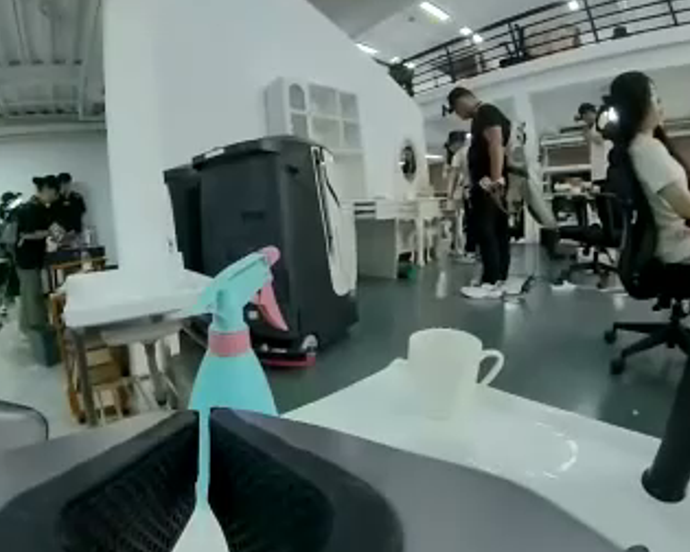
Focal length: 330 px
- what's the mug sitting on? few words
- a glossy white tabletop
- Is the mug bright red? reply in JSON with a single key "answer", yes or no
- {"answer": "no"}
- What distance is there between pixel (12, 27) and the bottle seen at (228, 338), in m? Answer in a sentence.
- The real-world distance between pixel (12, 27) and the bottle seen at (228, 338) is approximately 3.38 m.
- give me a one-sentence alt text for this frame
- A gripper's view of a teal and pink spray bottle and a white mug, with people working in a large indoor space behind them.
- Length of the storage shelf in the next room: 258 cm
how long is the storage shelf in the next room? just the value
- 258 cm
